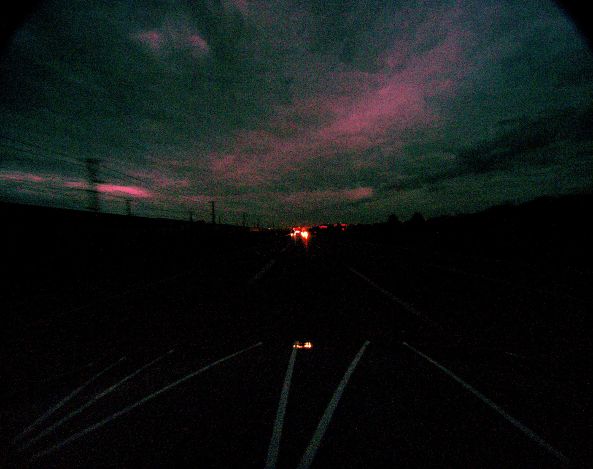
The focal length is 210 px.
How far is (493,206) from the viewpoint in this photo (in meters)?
42.8

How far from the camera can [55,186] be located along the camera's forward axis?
1016 inches

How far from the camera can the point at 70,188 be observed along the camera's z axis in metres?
27.6

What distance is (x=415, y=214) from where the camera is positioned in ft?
214

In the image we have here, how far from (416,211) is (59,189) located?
80.3 metres

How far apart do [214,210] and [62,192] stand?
4506 cm

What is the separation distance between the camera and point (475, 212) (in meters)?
49.0

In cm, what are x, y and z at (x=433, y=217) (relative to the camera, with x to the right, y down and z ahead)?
(4256, -591, 6539)

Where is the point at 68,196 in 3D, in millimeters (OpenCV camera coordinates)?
(-35246, -6117, 31982)

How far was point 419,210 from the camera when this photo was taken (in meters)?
65.4

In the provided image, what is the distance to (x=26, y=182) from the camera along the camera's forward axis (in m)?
23.1

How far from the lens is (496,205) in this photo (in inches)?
1851

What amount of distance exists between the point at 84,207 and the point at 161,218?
10407mm

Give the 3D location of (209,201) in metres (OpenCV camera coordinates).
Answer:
(-31.61, -12.66, 74.96)

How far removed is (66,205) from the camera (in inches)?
1266

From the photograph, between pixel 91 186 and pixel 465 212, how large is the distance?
78806mm
